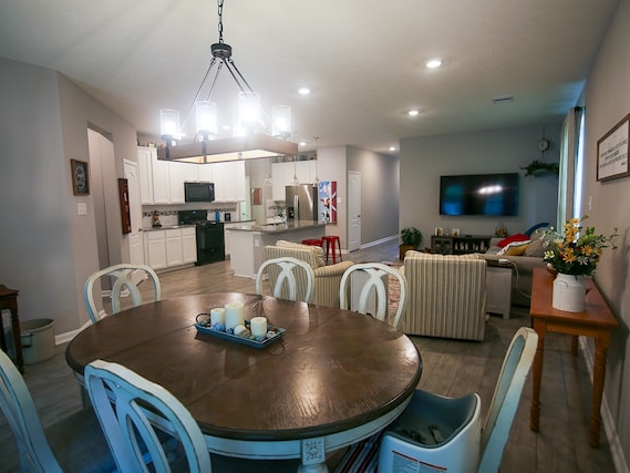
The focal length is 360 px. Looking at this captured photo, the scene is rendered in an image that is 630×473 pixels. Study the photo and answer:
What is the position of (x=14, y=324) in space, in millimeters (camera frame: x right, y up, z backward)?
(-2384, -696, -2837)

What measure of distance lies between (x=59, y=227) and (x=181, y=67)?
193cm

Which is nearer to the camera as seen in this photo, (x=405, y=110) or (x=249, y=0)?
(x=249, y=0)

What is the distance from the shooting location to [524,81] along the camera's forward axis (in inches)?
153

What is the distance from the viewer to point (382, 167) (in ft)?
34.2

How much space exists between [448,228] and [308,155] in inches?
163

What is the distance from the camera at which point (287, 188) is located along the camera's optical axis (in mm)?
8884

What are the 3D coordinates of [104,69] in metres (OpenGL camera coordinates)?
(-1.94, 1.54, -3.30)

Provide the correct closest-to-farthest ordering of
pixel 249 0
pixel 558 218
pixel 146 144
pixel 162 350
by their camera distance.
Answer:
pixel 162 350, pixel 249 0, pixel 558 218, pixel 146 144

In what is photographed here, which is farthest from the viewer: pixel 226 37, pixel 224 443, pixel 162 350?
pixel 226 37

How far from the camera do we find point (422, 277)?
3371 mm

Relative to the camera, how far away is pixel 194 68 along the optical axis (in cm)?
330

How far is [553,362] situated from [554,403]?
0.71 metres

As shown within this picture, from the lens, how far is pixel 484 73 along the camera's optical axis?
3.61 metres

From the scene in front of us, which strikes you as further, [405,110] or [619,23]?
[405,110]

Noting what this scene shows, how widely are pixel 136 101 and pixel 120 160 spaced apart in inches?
49.1

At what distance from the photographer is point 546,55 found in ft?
10.5

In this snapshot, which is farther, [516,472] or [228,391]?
[516,472]

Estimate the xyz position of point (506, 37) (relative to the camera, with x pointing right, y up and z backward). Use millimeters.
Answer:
(1510, 1569, -2804)

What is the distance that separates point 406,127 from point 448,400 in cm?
561

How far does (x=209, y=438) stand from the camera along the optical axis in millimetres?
1085

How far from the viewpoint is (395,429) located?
4.60 ft

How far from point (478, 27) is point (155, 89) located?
321 cm
